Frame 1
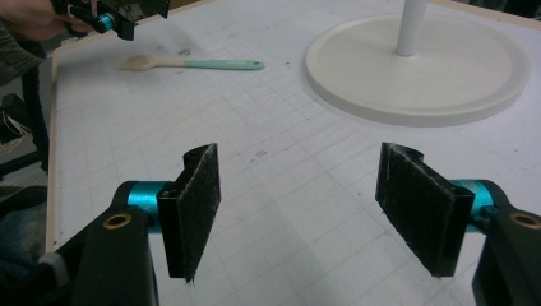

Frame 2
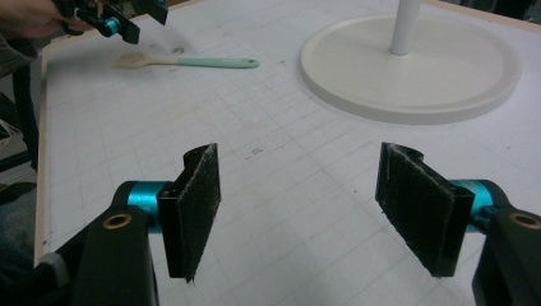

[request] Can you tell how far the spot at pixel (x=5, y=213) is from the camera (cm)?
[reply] 31.6
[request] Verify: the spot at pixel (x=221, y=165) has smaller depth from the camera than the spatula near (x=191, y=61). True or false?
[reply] True
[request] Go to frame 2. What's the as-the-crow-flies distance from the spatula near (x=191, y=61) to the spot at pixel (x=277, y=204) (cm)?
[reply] 24.0
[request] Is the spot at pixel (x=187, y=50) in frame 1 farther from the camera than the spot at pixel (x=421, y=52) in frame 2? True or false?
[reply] True
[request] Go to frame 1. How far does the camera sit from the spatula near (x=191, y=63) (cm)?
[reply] 35.7
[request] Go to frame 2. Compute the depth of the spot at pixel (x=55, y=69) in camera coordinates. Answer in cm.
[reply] 38.9
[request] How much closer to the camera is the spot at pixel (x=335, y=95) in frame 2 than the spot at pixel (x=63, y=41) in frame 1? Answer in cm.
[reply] 23.5
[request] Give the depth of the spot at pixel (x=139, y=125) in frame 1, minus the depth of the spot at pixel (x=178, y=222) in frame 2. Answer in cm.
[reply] 21.2
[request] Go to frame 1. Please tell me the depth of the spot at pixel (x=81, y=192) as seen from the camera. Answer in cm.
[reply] 22.7
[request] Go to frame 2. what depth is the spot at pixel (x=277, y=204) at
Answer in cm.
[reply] 19.0
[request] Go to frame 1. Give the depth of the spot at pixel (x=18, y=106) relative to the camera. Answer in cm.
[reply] 139.3
